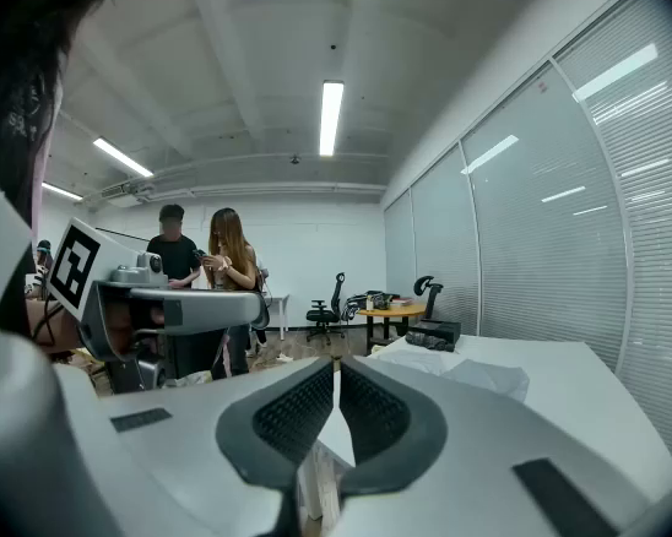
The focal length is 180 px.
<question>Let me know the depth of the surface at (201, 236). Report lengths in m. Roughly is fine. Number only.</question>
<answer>3.2</answer>
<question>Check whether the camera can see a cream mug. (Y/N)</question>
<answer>N.</answer>
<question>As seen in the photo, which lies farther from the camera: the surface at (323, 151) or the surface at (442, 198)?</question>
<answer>surface at (323, 151)</answer>
